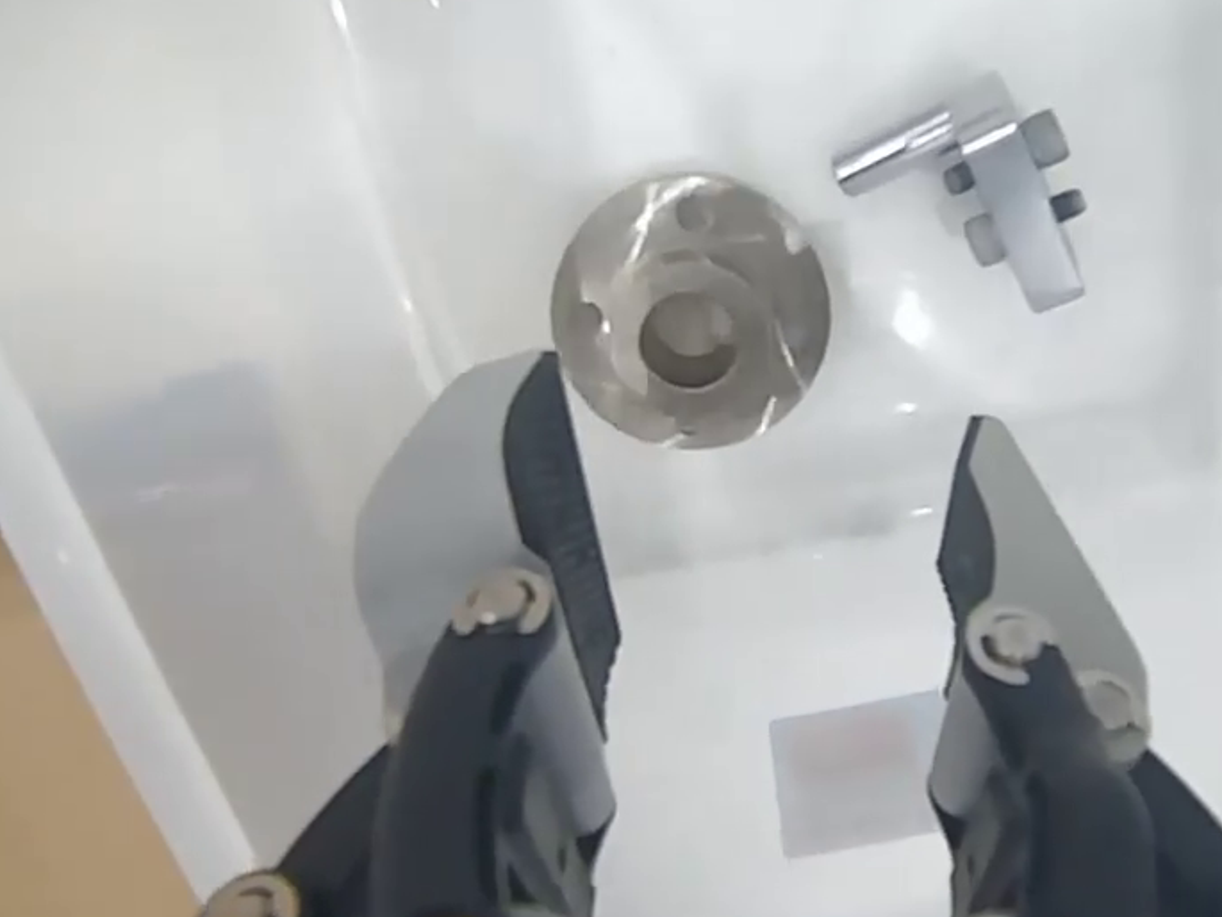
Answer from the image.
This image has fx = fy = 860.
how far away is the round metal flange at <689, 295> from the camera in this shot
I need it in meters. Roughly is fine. About 0.17 meters.
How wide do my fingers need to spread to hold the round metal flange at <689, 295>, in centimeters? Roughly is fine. My estimate is 6 centimeters.
